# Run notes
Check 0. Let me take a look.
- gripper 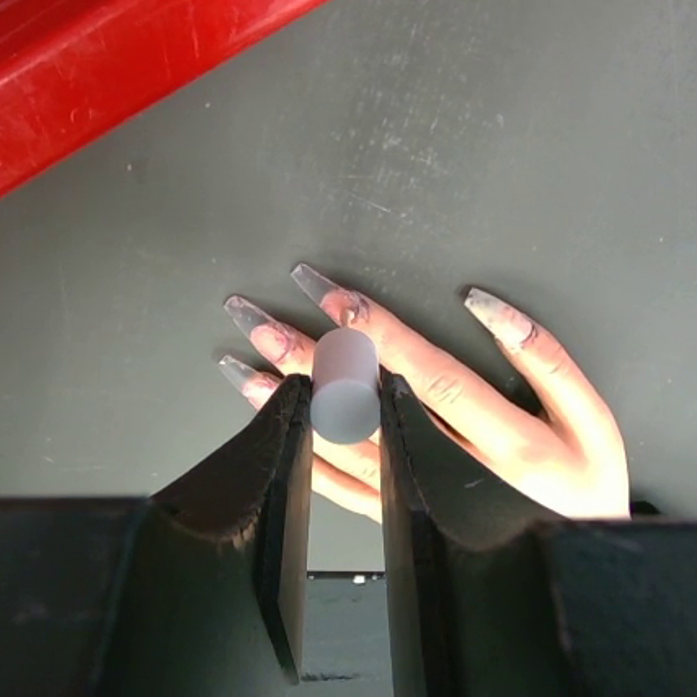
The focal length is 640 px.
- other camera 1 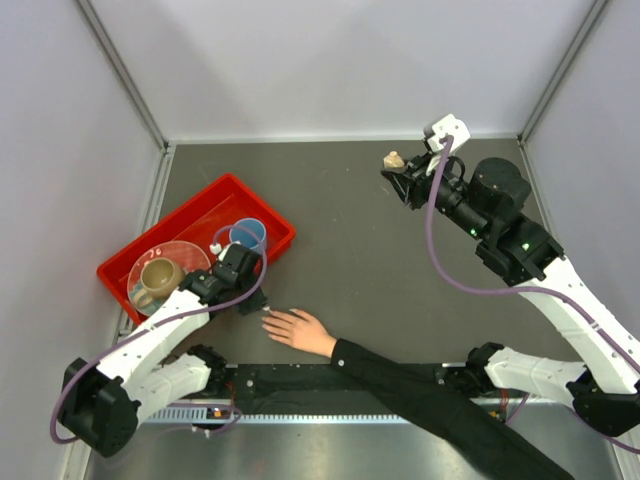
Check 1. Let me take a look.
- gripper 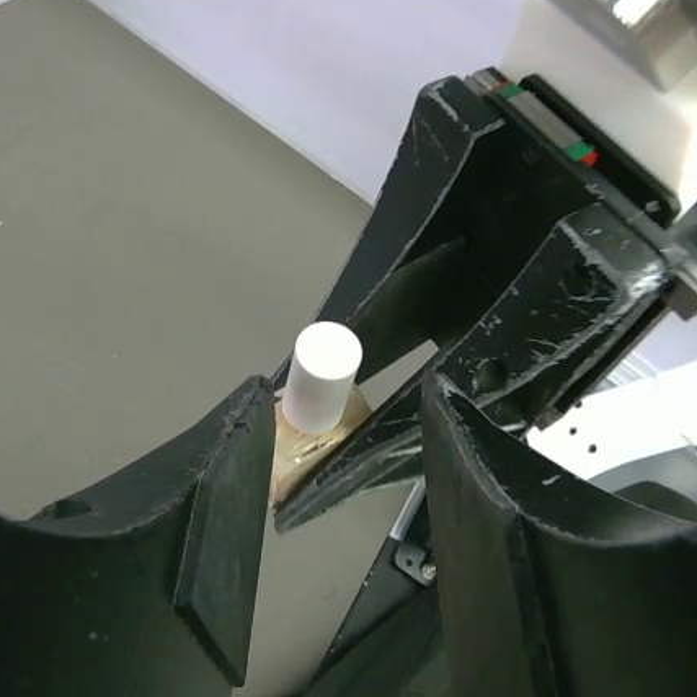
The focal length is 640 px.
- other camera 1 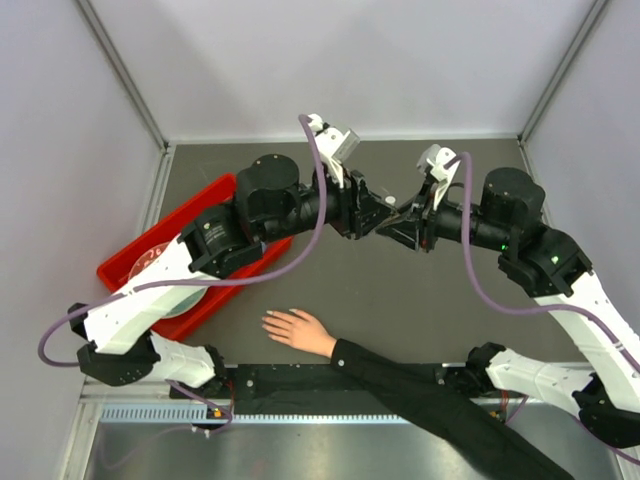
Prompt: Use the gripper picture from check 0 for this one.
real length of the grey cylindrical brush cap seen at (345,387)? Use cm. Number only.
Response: 2.7

